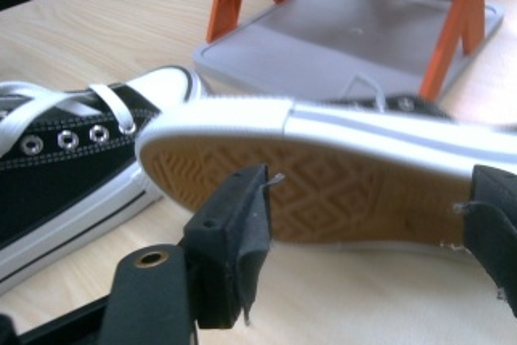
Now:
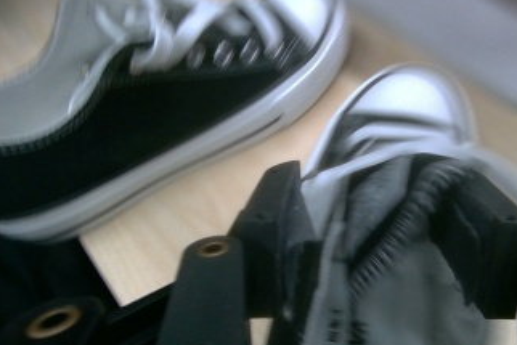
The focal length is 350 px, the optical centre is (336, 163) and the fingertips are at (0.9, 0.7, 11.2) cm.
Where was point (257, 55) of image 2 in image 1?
[109, 132]
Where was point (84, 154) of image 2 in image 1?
out of view
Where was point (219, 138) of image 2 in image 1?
[72, 223]
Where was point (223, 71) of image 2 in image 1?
[72, 151]
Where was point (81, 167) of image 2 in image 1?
out of view
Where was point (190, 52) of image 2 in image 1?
[22, 139]
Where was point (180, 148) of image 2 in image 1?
[24, 238]
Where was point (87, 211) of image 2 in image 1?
out of view
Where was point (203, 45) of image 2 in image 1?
[40, 131]
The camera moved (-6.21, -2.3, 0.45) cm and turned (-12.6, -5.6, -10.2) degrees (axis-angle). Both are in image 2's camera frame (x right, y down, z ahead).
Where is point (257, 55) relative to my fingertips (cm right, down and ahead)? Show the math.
In image 1: (109, 132)
Lens distortion: small
Corrected for the turn = (109, 132) rotated by (12.6, 5.6, 10.2) degrees = (159, 18)
Disparity in x = 159 - 257 = -98 px
Pixels from centre = 159 - 336 = -177 px
Depth = (focal length * move right - pixels from centre * move ahead) / disparity = (350 * (-6.21) - (-177) * 0.45) / (-98) = (-2173.5 - (-79.65)) / (-98) = -2093.85 / (-98) = 21.4 cm
Right of the camera = (x - centre x) * depth / focal length = (257 - 336) * 21.4 / 350 = -4.8 cm
Down from the camera = (y - centre y) * depth / focal length = (55 - 163) * 21.4 / 350 = -6.6 cm
Offset = (right, down, depth) - fingertips = (-4.8, -6.6, 21.4) - (0.9, 0.7, 11.2) = (-5.7, -7.3, 10.2) cm
Is that point where the fingertips would close? no
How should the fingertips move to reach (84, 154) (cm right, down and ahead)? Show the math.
In image 1: out of view, so can't triangulate
Depth by eye: about 17.4 cm
Right of the camera: about -12.7 cm
Down from the camera: about -0.4 cm
Offset = (right, down, depth) - fingertips = (-12.7, -0.4, 17.4) - (0.9, 0.7, 11.2) = (-13.6, -1.1, 6.2) cm
Is that point where the fingertips would close? no
